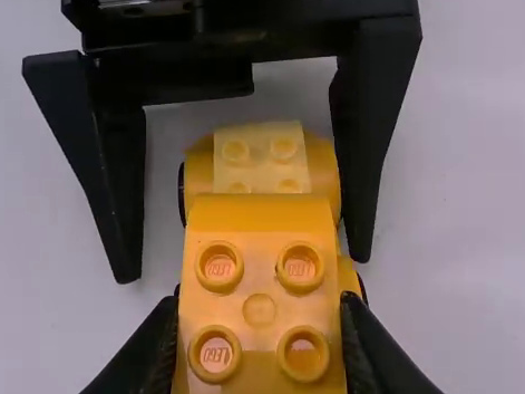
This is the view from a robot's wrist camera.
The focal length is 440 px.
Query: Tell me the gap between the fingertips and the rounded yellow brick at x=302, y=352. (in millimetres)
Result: 16 mm
